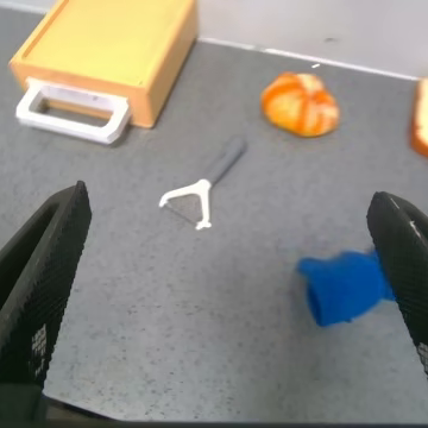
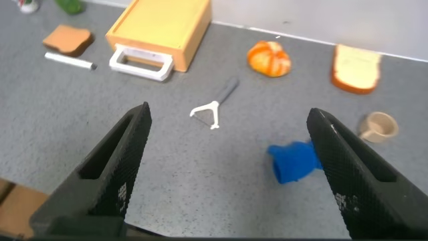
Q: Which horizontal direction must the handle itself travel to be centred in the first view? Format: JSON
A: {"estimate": "right"}
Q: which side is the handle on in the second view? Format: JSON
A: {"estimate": "left"}
